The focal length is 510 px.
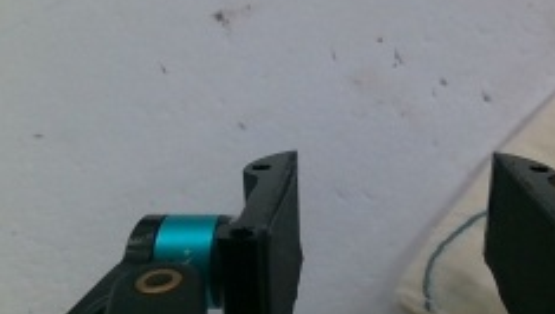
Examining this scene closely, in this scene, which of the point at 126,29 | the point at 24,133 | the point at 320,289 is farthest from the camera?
the point at 126,29

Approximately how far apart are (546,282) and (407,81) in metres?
0.09

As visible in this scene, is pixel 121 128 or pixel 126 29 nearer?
pixel 121 128

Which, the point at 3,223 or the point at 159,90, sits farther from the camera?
the point at 159,90

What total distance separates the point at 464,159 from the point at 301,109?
4.9 centimetres

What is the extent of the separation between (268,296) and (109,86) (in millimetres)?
102

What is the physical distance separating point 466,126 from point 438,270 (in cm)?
4.7

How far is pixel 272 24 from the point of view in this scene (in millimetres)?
168

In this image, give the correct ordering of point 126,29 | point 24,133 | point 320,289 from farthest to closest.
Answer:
point 126,29, point 24,133, point 320,289

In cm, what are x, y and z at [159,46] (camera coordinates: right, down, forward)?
(-3.6, -3.4, 16.4)

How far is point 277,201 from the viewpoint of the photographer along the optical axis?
0.08 m

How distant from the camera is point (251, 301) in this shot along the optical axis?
0.241ft

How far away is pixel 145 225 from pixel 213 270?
15mm

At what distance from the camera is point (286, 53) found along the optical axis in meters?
0.16

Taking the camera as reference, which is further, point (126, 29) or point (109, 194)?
point (126, 29)

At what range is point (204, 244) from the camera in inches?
3.09

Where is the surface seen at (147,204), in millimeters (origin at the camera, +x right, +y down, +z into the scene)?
(-32, 12, 134)

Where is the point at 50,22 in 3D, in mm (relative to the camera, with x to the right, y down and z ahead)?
(-70, -42, 169)

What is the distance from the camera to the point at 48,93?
154mm

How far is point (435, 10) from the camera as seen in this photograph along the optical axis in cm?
17.2

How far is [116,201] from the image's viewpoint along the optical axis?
0.14 m

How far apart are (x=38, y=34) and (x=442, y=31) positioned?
0.13 m

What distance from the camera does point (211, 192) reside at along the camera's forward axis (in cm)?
13.6
